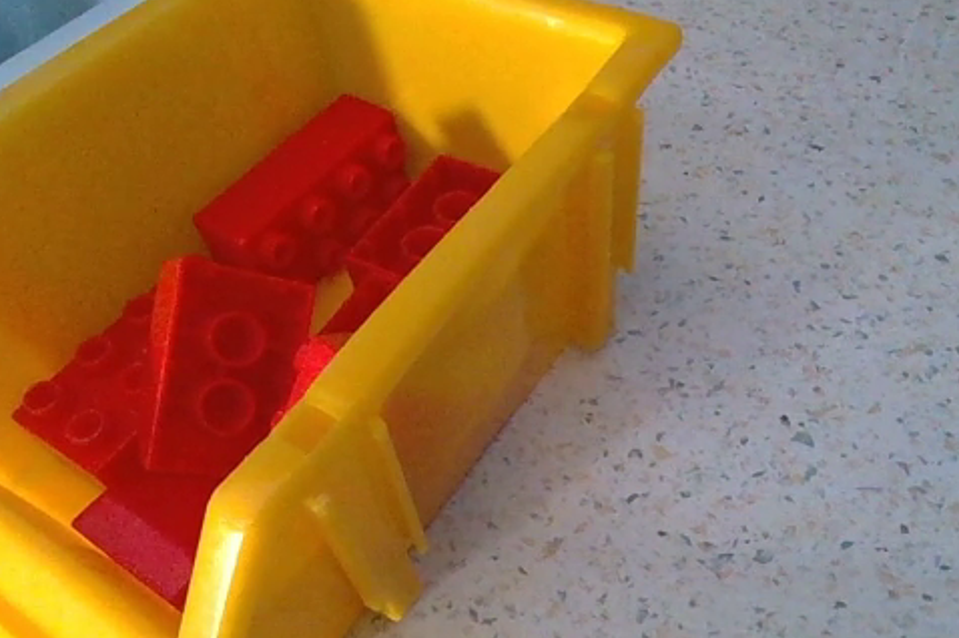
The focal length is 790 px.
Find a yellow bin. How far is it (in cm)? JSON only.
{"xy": [39, 213], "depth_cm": 17.6}
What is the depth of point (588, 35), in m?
0.176
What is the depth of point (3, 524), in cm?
15.1
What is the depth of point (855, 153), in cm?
26.2
